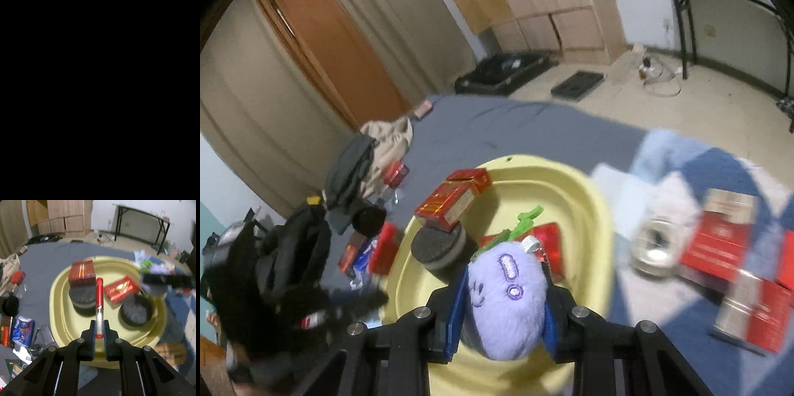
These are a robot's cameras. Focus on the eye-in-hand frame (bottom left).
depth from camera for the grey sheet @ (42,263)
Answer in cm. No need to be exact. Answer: 29cm from the camera.
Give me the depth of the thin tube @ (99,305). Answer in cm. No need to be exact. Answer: I'd say 13cm.
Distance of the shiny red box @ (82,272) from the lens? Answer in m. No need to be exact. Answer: I'd estimate 0.18m.
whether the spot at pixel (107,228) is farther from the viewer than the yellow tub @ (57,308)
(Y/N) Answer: Y
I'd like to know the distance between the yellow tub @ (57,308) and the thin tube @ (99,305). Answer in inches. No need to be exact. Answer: Roughly 4in in a straight line.
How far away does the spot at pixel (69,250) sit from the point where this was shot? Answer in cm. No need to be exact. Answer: 33cm, roughly.
